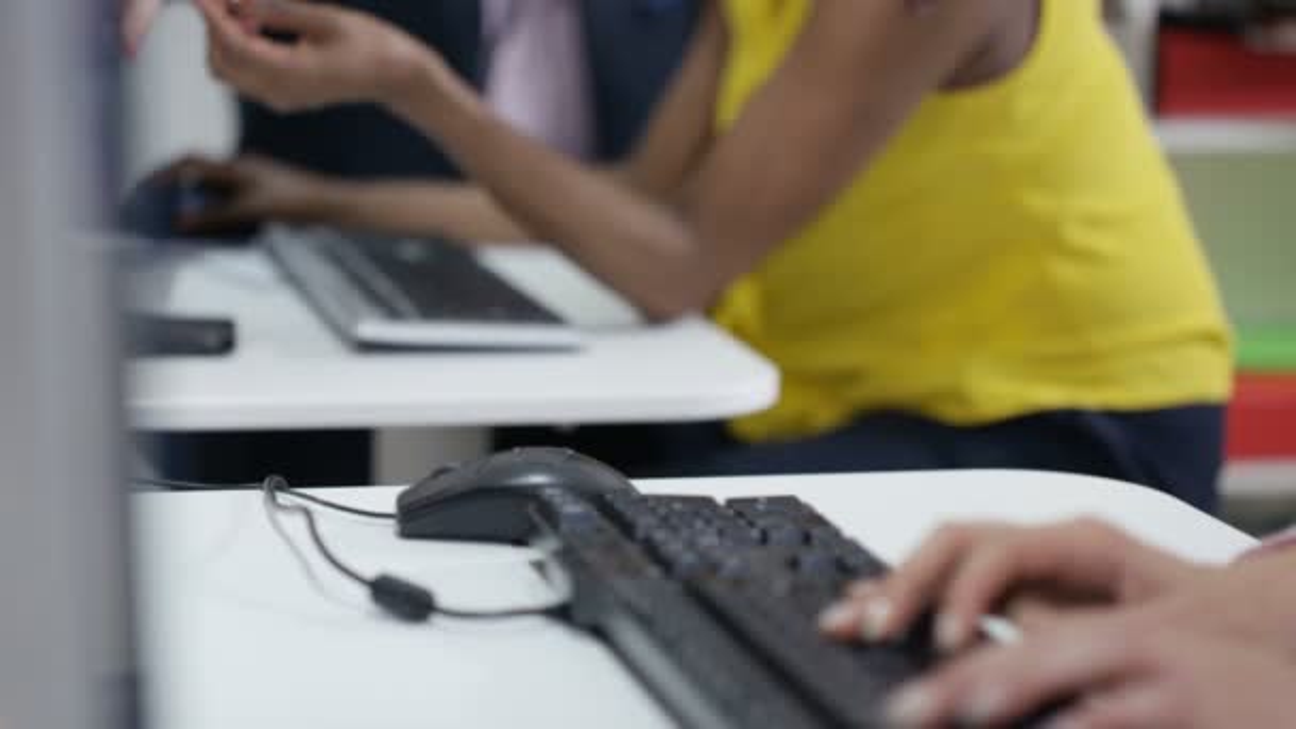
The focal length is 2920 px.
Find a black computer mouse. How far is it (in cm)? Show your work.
Position in the image: (497, 495)
Edge pixels: (397, 519), (614, 470)
Size in pixels = √((614 − 397)² + (519 − 470)²) = 222 px
Physical size ≈ 10.6 cm
Distance from the camera = focal length × physical size ÷ size in pixels = 2920 × 10.6 ÷ 222 = 139.4 cm
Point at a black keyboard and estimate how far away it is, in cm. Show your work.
Position in the image: (435, 282)
Edge pixels: (331, 250), (559, 320)
Size in pixels = √((559 − 331)² + (320 − 250)²) = 239 px
Physical size ≈ 16.8 cm
Distance from the camera = focal length × physical size ÷ size in pixels = 2920 × 16.8 ÷ 239 = 205.3 cm
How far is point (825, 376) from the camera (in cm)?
220.6
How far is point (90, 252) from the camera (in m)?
0.900
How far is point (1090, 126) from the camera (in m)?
2.103
